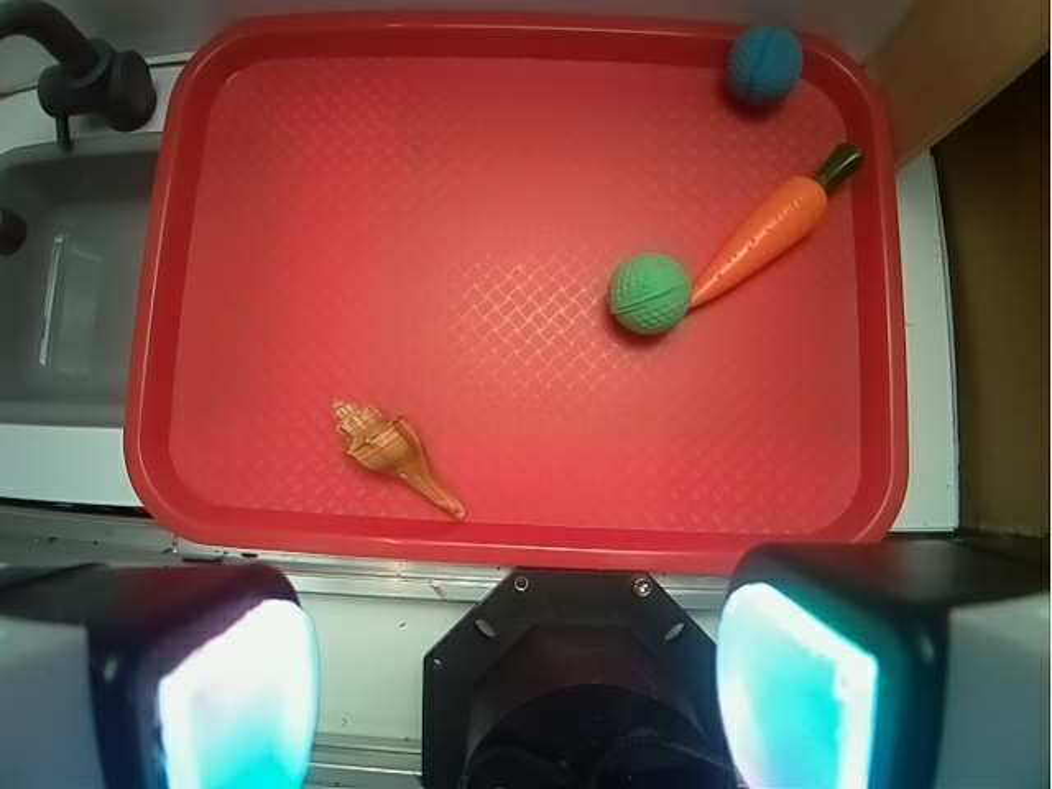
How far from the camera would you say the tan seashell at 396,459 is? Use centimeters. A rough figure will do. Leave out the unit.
28
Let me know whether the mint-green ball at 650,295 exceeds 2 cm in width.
yes
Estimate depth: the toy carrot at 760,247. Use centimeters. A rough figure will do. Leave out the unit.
28
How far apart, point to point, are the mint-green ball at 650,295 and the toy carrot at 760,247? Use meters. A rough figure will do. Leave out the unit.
0.07
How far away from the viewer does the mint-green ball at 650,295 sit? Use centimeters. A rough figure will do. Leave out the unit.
27
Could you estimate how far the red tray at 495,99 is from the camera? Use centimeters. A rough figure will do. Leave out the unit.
31
